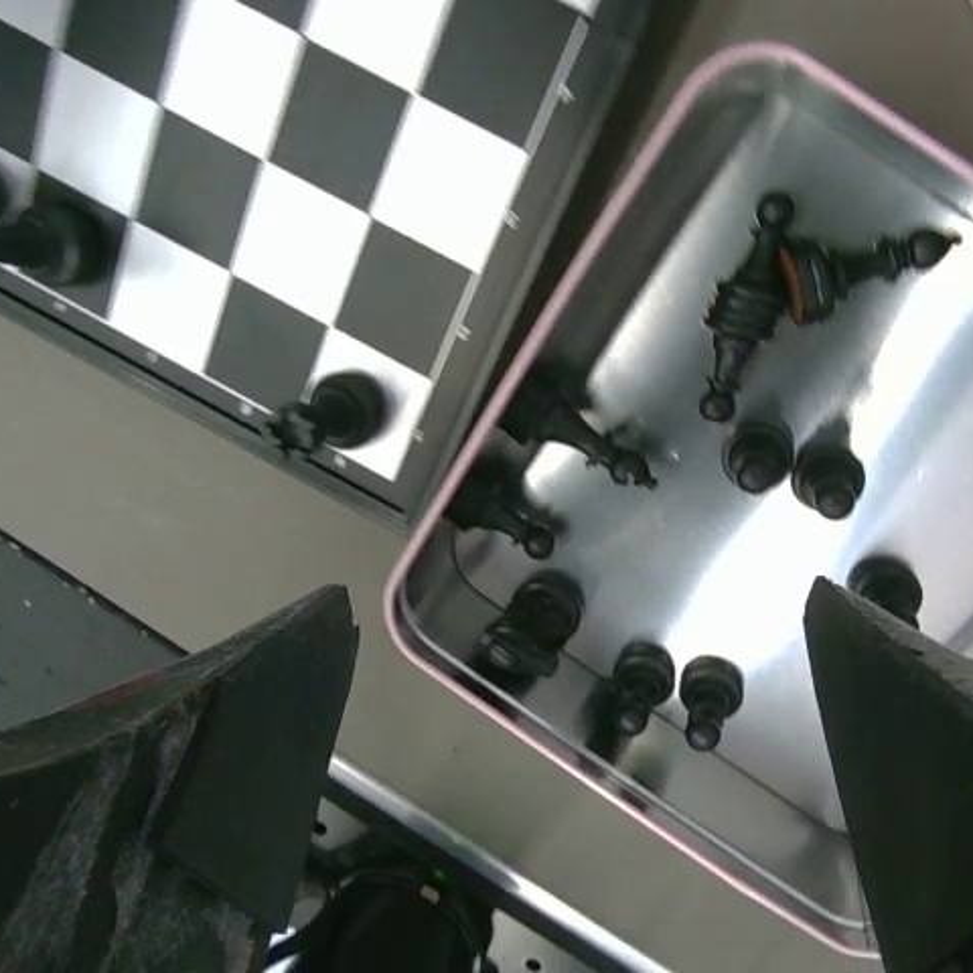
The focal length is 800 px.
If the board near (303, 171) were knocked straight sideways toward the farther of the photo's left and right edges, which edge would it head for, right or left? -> Right
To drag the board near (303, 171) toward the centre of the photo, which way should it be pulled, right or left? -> Right
